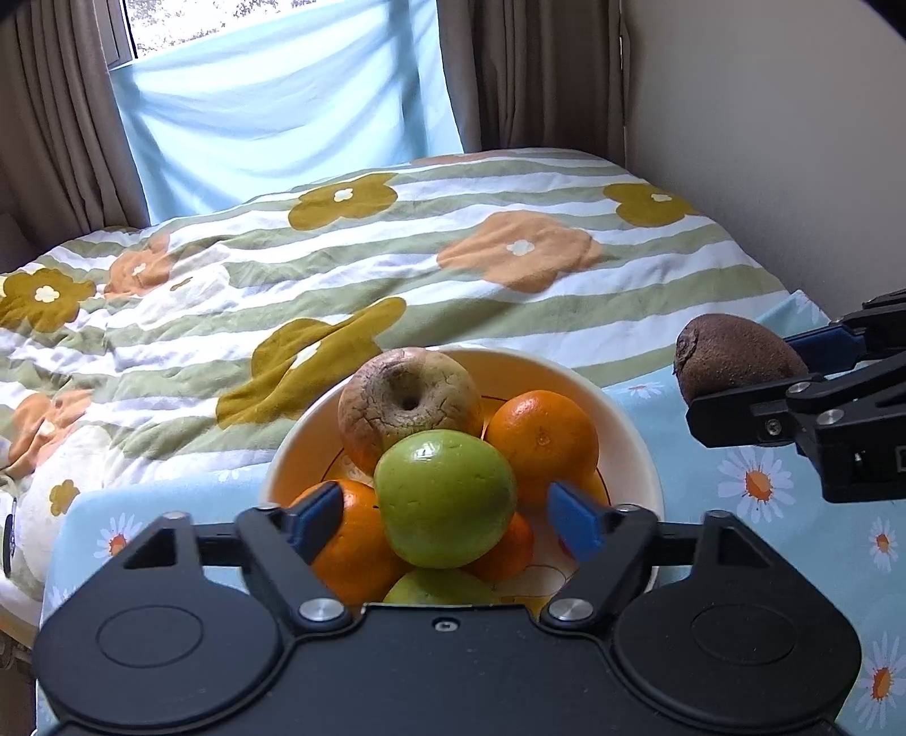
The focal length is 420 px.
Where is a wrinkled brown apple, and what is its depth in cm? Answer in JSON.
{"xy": [407, 392], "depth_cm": 20.1}
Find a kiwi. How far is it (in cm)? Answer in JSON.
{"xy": [722, 351], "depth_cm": 11.8}
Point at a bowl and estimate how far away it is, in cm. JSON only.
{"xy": [310, 456], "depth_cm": 22.6}
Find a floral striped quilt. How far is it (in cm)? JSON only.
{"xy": [168, 351], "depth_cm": 64.8}
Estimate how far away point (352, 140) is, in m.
1.202
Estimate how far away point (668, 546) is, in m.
0.086
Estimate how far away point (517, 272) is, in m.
0.647
